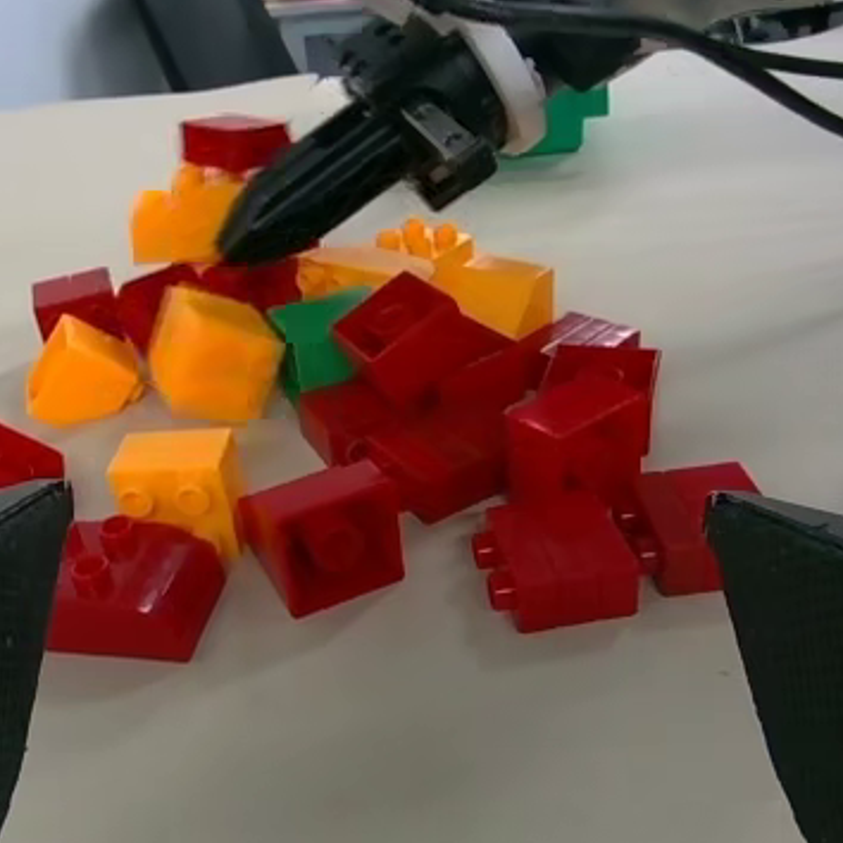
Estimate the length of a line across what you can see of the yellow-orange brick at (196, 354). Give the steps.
True size: about 4.4 cm
Edges: (153, 342), (275, 377)
Size in pixels = sqrt((275 - 153)^2 + (377 - 342)^2) = 127 px
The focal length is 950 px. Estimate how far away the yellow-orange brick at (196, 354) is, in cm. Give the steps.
Depth = focal length * true size / size in pixels = 950 * 4.4 / 127 = 32.9 cm
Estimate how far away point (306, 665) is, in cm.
21.6
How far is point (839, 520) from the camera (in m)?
0.086
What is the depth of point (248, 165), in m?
0.341
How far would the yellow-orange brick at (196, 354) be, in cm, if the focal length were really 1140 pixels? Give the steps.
Depth = focal length * true size / size in pixels = 1140 * 4.4 / 127 = 39.5 cm
